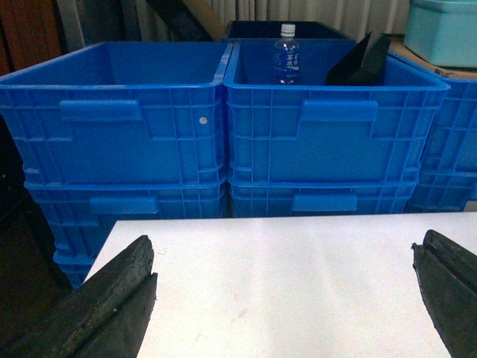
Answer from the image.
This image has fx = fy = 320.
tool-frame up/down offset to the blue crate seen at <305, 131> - Down by 11 cm.
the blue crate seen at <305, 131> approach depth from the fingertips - 35 cm.
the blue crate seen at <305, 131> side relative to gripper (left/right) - Right.
